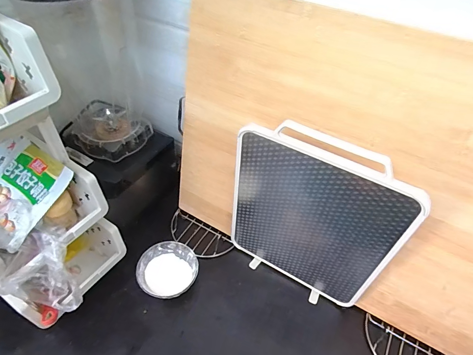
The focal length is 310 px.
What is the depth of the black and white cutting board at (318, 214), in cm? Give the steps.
Opposite edges: (232, 214), (429, 214)
Physical span ≈ 35.3 cm
Span in pixels = 429 − 232 = 197 px
Distance = focal length × physical span / span in pixels = 310 × 35.3 / 197 = 55.5 cm
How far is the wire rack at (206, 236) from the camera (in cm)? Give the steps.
Opposite edges: (173, 215), (233, 249)
Physical span ≈ 16.5 cm
Span in pixels = √((233 − 173)² + (249 − 215)²) = 69 px
Distance = focal length × physical span / span in pixels = 310 × 16.5 / 69 = 74.1 cm
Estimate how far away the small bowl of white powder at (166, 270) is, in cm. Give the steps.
Opposite edges: (135, 269), (198, 269)
Physical span ≈ 13.4 cm
Span in pixels = 198 − 135 = 63 px
Distance = focal length × physical span / span in pixels = 310 × 13.4 / 63 = 65.9 cm
